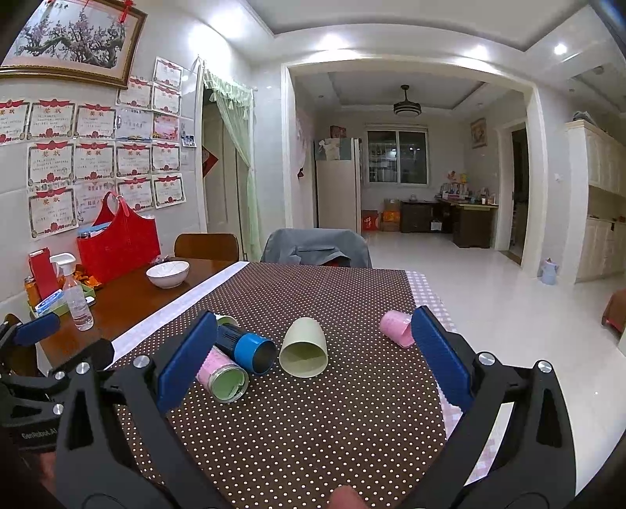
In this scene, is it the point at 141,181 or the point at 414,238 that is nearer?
the point at 141,181

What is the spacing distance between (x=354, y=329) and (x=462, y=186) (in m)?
5.13

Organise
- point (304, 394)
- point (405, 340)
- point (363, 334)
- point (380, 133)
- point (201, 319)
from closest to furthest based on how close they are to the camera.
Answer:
point (201, 319) → point (304, 394) → point (405, 340) → point (363, 334) → point (380, 133)

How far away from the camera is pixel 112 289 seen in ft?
2.21

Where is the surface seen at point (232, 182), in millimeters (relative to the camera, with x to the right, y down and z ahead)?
(-886, -670, 2509)

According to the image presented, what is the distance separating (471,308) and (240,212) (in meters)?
2.53

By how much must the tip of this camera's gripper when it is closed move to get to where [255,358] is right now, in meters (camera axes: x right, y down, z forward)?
(-0.094, 0.148, 0.223)

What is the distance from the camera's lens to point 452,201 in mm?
3899

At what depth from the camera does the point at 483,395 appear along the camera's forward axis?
0.157 ft

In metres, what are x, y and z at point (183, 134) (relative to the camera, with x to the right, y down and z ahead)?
(-0.915, -0.774, 1.411)

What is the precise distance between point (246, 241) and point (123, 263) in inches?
74.48

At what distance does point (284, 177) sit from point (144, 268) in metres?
1.87

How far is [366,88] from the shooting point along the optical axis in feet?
11.24

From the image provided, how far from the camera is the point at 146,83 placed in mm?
966

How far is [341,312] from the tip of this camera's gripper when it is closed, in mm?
471

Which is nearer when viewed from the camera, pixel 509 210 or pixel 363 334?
pixel 363 334

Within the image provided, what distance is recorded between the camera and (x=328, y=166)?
3.94 m

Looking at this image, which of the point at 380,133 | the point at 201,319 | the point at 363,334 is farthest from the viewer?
the point at 380,133

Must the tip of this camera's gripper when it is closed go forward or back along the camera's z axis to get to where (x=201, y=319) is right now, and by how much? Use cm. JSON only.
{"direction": "back", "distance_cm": 3.3}

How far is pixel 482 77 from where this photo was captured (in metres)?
1.85

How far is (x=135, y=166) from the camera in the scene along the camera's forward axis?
1044mm

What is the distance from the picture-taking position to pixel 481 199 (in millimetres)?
3461

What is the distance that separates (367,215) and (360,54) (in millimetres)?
3367

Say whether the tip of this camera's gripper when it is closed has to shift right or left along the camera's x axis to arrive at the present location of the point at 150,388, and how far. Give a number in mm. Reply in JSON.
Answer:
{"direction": "left", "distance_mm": 54}

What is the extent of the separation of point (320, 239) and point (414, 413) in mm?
941

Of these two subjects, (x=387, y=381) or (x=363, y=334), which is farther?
(x=363, y=334)

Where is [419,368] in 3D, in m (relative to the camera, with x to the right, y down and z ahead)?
(0.187, 0.220, 0.356)
